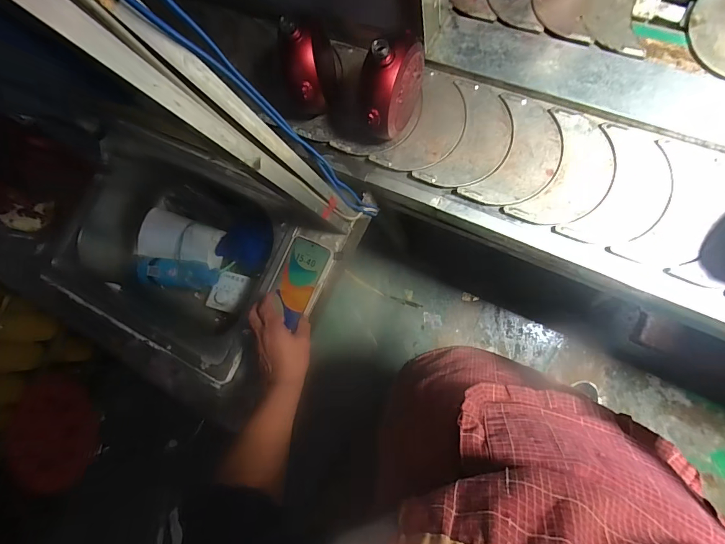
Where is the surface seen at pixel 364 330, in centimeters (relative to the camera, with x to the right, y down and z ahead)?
(0.8, 20.3, 131.1)

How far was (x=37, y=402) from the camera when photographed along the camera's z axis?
1.164 meters

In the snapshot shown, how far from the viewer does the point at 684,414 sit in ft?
3.515

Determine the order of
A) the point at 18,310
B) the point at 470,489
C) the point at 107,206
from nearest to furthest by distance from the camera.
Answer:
the point at 470,489, the point at 107,206, the point at 18,310

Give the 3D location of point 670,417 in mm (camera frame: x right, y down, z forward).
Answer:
(877, 414, 1079)

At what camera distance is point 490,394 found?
0.427 metres

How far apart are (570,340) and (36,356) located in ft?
5.331

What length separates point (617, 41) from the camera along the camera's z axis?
56.2 cm

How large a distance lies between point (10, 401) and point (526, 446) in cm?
142.5

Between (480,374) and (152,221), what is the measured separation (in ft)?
2.538

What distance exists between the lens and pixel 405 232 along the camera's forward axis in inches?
48.98

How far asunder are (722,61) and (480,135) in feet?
1.085

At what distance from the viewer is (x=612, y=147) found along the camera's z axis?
55.1 cm

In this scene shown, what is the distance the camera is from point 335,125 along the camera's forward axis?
2.198ft

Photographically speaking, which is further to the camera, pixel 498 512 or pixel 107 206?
pixel 107 206

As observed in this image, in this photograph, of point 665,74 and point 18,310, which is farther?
point 18,310

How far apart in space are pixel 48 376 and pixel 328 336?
871 mm

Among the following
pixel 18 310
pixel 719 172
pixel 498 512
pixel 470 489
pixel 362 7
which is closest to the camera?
pixel 498 512

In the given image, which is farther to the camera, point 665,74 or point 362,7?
point 362,7

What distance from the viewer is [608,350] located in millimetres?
1148

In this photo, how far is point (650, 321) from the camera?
1063mm

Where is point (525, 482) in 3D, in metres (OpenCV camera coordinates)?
(0.108, 0.139, 0.251)

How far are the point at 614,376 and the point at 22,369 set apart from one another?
1725 millimetres
